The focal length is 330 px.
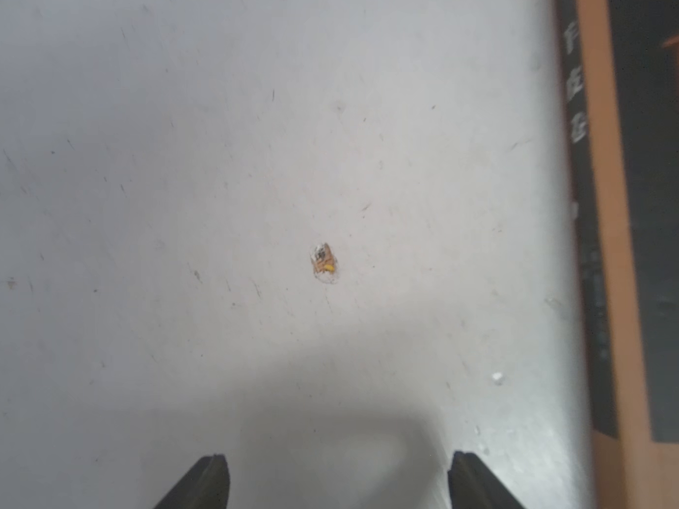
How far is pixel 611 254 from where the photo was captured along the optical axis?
0.101 meters

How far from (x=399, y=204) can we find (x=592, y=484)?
0.099 m

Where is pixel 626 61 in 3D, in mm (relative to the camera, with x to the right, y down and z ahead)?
(78, -50, 103)

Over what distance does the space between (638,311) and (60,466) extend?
18.6 cm

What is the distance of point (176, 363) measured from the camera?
108 millimetres

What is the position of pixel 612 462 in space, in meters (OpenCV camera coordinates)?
(0.076, 0.055, 0.101)

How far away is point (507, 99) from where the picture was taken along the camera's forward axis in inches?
4.81

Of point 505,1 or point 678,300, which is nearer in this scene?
point 678,300

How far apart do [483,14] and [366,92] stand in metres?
0.048

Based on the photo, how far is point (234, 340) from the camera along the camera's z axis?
110 mm

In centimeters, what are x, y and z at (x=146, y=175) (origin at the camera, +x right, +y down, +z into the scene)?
(-7.2, -2.8, 11.6)

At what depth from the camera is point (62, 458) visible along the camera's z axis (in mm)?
103

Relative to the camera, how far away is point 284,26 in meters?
0.124

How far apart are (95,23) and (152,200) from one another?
7.4 cm

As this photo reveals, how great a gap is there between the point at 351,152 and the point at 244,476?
0.360 feet

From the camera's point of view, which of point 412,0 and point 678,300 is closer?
point 678,300

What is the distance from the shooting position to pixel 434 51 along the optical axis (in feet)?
0.406

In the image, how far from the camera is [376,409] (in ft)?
0.357

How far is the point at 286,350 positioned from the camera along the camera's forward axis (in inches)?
4.34

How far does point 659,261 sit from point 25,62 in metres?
0.225

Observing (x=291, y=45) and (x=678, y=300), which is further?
(x=291, y=45)
